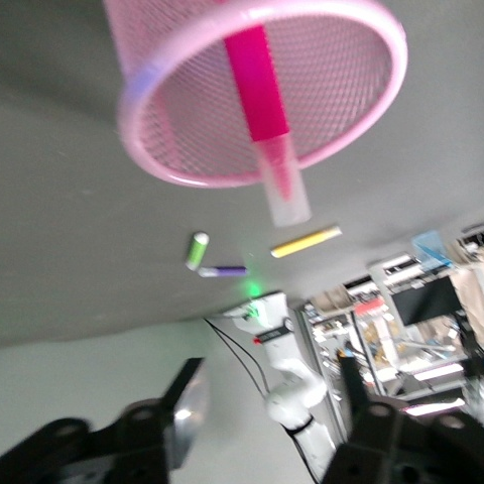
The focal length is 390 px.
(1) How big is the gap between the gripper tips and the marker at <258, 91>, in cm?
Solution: I'd put it at 12 cm.
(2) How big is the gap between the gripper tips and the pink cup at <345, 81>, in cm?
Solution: I'd put it at 13 cm.
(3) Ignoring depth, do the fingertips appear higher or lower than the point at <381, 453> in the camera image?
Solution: The fingertips are higher in the camera image.
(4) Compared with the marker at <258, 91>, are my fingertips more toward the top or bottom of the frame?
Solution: The fingertips are closer to the bottom edge than the marker at <258, 91>.
